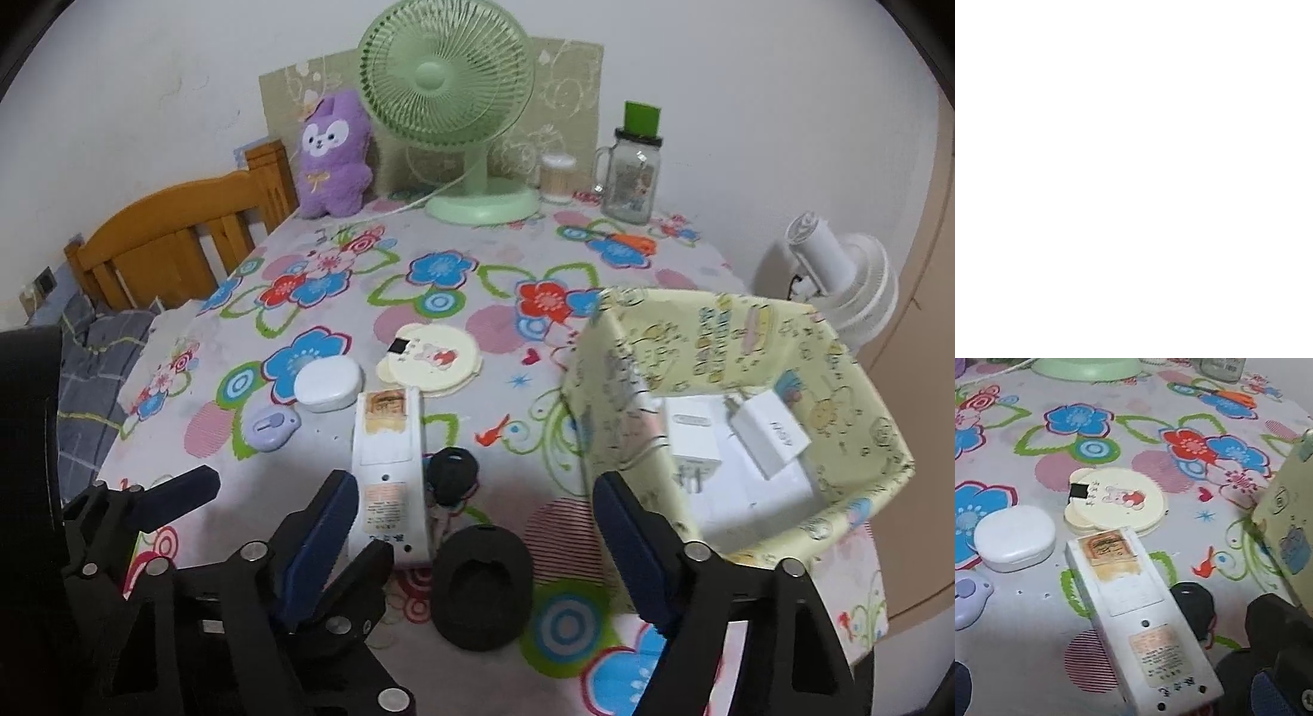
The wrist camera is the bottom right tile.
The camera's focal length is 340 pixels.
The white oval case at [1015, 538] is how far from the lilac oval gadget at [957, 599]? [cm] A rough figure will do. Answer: about 5 cm
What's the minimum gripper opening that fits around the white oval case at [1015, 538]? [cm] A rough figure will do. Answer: about 5 cm
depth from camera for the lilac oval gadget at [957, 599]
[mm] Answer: about 185 mm
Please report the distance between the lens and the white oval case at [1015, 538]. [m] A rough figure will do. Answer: about 0.21 m
